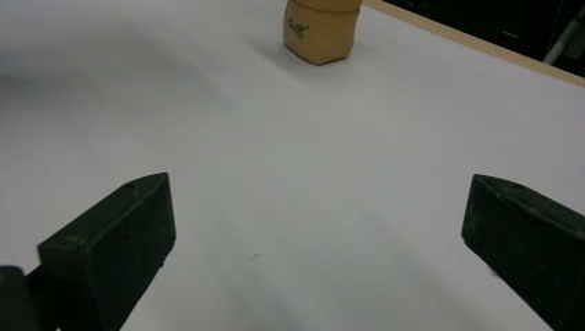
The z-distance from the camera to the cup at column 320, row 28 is 30 centimetres.
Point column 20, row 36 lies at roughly 35 centimetres from the camera.
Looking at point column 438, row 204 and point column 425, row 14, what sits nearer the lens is point column 438, row 204.
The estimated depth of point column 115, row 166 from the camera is 22 centimetres.
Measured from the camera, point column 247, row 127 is 25 centimetres away.
